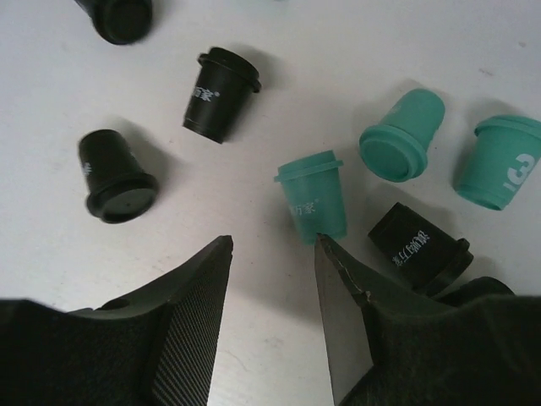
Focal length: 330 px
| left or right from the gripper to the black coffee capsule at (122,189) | Left. |
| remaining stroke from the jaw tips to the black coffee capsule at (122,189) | 26 millimeters. |
